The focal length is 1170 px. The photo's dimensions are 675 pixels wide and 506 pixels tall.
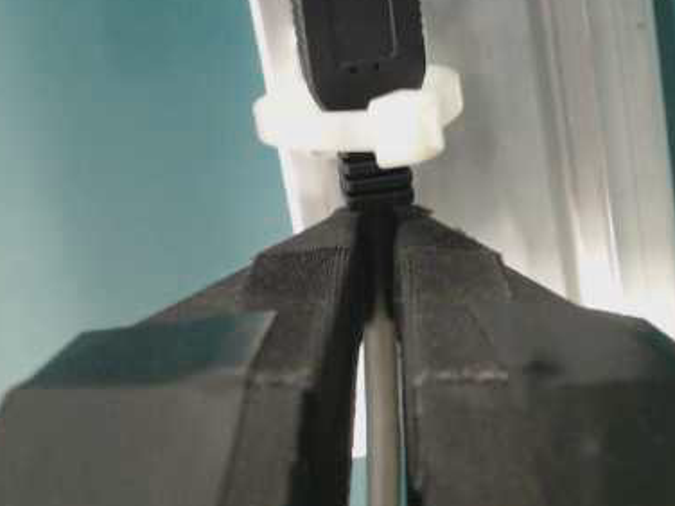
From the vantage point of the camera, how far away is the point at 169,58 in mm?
202

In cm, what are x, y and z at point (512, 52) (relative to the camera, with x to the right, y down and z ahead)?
(2.9, -3.3, 19.1)

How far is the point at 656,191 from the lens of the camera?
0.198 meters

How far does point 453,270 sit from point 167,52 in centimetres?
9.7

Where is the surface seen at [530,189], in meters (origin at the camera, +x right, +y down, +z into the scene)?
(0.033, -0.011, 0.199)

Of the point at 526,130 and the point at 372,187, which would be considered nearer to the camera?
the point at 372,187

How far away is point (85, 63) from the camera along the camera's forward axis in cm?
20.3

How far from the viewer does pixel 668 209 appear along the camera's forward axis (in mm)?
200

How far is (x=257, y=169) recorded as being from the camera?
207 millimetres

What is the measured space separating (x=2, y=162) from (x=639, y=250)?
11.3 centimetres

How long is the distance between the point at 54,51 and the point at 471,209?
76 millimetres

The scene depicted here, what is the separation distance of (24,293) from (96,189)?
0.024m

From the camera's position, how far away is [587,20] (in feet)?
0.622

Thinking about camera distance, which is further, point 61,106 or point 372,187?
point 61,106

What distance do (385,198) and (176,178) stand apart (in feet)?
0.197

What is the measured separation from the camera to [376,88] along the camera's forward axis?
15.5 cm

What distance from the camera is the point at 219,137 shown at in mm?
206

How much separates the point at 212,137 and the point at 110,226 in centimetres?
2.5

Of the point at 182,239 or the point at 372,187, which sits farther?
the point at 182,239

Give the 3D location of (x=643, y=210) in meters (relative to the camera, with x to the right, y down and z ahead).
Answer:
(0.053, -0.007, 0.199)

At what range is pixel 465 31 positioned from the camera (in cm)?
19.0
